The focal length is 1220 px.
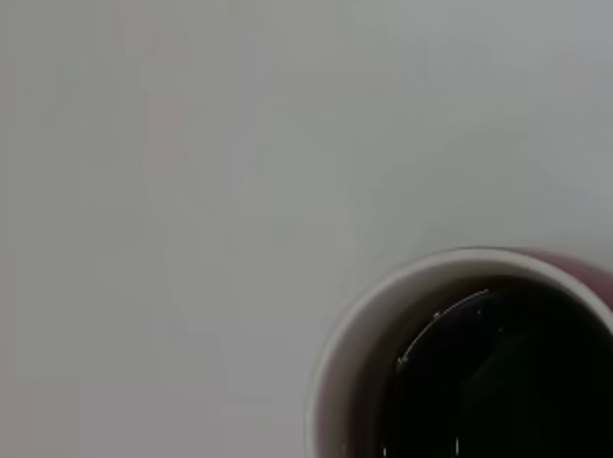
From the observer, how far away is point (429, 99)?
36.5 cm

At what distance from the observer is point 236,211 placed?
15.47 inches

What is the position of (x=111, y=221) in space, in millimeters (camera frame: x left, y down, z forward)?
(66, -2, 415)

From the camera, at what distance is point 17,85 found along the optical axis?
17.53 inches

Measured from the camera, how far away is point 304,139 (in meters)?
0.384

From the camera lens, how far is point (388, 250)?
36.3 cm

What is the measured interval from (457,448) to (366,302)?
0.063 meters

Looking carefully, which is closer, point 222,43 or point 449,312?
point 449,312

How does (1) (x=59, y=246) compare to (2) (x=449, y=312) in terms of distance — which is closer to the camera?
(2) (x=449, y=312)

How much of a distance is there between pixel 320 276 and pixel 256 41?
0.083m

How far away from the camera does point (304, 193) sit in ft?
1.251

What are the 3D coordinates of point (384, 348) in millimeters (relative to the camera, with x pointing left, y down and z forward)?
(-19, 29, 299)

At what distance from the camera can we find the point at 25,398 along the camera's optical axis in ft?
1.372

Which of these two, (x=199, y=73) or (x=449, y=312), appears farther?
(x=199, y=73)

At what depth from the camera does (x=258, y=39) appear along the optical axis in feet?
1.310

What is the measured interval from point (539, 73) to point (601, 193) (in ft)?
0.132

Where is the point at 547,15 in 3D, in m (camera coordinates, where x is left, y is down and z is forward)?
(-0.069, -0.061, 0.351)

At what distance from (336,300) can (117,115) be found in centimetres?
10.9

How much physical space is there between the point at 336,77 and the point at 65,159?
0.108m

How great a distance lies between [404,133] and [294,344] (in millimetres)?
73

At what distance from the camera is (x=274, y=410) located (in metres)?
0.375
